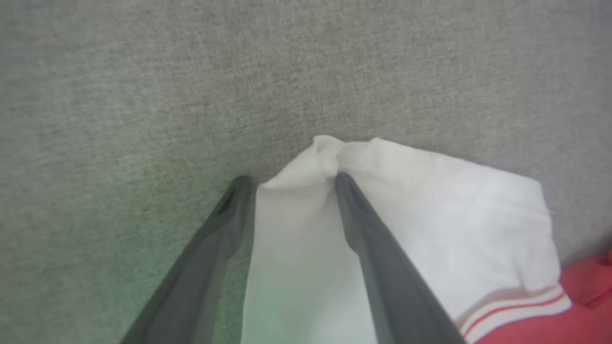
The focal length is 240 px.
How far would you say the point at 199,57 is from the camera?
7.3 cm

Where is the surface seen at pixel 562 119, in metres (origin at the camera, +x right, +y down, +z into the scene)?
(0.120, -0.021, 0.102)

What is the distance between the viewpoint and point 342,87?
3.39 inches

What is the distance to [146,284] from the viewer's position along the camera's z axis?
81 mm

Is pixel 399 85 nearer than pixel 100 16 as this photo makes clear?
No

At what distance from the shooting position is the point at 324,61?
3.23 inches

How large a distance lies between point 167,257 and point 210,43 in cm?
7.4

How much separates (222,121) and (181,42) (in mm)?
26

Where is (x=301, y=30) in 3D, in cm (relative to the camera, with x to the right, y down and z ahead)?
(-0.1, -4.5, 7.8)

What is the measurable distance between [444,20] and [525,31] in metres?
0.040

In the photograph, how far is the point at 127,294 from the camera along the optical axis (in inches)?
3.16

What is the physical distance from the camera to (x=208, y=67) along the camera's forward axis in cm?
7.5

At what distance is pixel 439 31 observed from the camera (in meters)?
0.086

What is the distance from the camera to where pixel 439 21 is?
3.36 inches

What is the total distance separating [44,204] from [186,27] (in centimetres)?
7.2

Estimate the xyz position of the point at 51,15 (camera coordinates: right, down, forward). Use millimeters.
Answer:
(-72, -42, 61)

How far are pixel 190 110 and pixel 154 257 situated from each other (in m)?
0.052

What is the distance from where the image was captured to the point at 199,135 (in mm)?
79

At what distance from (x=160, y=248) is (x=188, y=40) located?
7.0 centimetres
